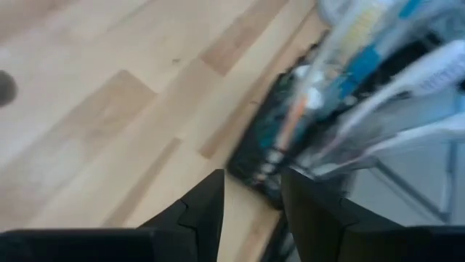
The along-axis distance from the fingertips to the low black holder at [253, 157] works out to 12.3 cm.
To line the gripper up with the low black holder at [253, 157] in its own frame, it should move 1.0 cm right and 5.1 cm down.
